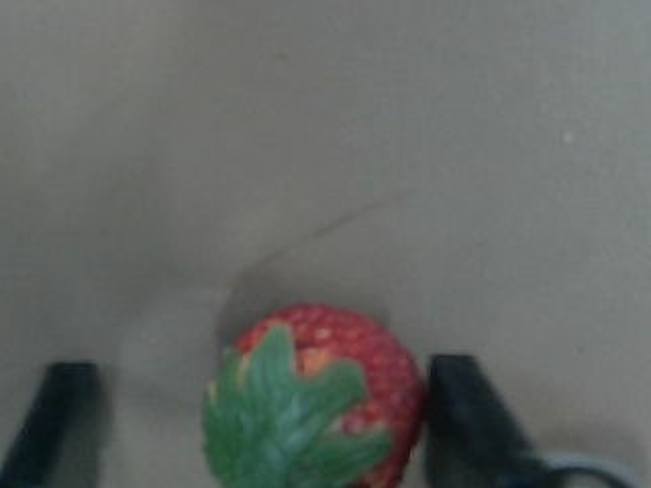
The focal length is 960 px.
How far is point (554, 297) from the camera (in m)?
0.16
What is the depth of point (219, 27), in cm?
12.5
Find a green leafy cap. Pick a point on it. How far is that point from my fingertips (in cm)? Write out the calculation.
Where the fingertips would meet: pixel (262, 409), depth ~ 15.9 cm
Green leafy cap: pixel (280, 454), depth ~ 12.6 cm
Forward = object depth - fingertip depth = 12.6 - 15.9 = -3.3 cm
Right of the fingertips ~ 0.0 cm
Down from the fingertips ~ -0.2 cm
Straight-line distance = sqrt(forward**2 + right**2 + down**2) = sqrt((-3.3)**2 + 0.0**2 + (-0.2)**2) = 3.3 cm
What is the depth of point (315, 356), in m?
0.13
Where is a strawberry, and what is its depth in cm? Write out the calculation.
Position in the image: (315, 395)
Edge pixels: (222, 365), (403, 468)
Size in pixels = sqrt((403 - 222)**2 + (468 - 365)**2) = 208 px
True size ~ 2.8 cm
Depth = focal length * true size / size in pixels = 960 * 2.8 / 208 = 12.9 cm
